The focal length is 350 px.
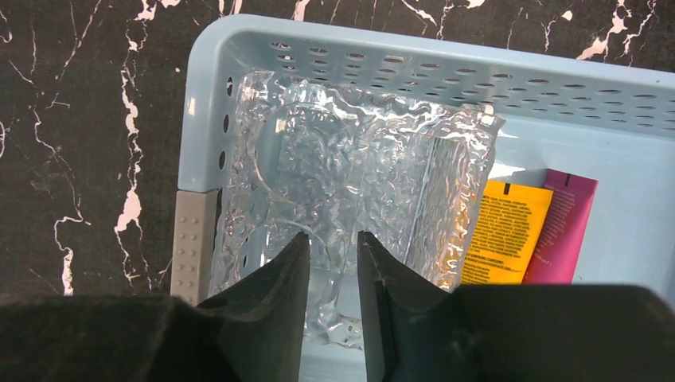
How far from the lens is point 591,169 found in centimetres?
21.1

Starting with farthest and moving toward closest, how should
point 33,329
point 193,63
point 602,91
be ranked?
point 602,91
point 193,63
point 33,329

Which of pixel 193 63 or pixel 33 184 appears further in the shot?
pixel 33 184

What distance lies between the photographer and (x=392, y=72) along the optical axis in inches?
5.97

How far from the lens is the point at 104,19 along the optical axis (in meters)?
0.197

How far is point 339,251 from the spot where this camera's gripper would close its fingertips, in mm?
66

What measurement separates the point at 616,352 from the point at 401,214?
0.180m

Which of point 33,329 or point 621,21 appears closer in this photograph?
point 33,329

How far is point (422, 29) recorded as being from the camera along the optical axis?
20.2cm

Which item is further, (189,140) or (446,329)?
(189,140)

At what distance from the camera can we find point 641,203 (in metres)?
0.215

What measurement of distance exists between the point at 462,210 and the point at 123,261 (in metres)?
0.206

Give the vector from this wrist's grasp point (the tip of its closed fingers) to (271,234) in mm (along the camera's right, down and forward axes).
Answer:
(-32, 7, 60)

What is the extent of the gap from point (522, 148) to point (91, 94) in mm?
260

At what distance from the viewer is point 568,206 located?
0.181 m

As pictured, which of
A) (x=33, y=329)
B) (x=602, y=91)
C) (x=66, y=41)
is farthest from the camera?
(x=66, y=41)

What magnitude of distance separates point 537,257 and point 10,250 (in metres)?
0.318

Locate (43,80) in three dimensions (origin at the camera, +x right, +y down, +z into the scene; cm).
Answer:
(-17.4, -6.7, 20.1)

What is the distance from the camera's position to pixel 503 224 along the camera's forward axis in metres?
0.199

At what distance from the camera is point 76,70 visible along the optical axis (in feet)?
0.659

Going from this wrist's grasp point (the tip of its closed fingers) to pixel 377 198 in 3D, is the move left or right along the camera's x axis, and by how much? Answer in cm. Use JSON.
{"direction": "right", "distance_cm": 3.2}

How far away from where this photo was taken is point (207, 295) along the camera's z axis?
14.2 cm

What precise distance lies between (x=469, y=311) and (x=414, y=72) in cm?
13.1

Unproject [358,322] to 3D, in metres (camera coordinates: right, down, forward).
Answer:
(0.013, 0.082, 0.221)

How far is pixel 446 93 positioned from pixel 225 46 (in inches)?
4.31

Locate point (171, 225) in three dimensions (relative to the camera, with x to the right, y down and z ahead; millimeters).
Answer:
(-104, 19, 214)

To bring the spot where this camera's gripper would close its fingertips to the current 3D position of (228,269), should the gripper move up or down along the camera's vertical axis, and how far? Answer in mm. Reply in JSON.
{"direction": "down", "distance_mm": 19}
